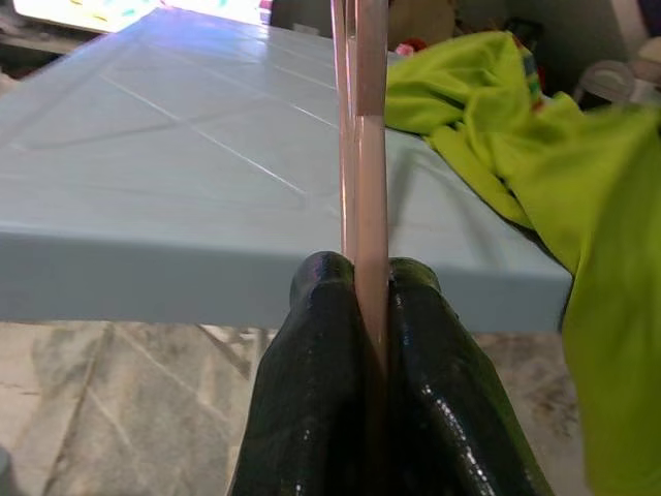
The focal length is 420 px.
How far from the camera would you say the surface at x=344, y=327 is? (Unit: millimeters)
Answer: Close to 64 millimeters.
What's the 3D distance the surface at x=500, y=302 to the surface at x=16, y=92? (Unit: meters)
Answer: It comes to 0.28 meters.
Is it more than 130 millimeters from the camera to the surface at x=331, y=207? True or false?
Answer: true
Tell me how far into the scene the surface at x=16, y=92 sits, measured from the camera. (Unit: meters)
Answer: Looks like 0.22 meters.
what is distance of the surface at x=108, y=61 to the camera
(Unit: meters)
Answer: Around 0.32 meters.
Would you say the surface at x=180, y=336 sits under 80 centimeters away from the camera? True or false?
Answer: false
